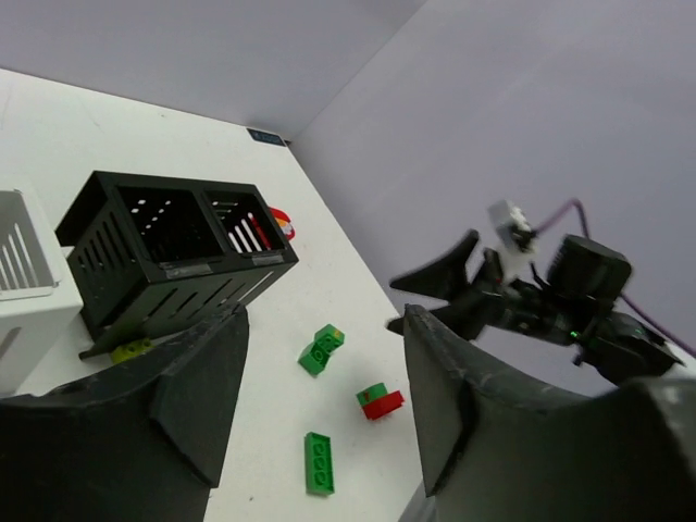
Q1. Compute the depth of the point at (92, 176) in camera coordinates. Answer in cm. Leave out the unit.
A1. 33.5

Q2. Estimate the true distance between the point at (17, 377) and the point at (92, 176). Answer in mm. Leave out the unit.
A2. 159

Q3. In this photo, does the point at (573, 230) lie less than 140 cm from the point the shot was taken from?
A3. Yes.

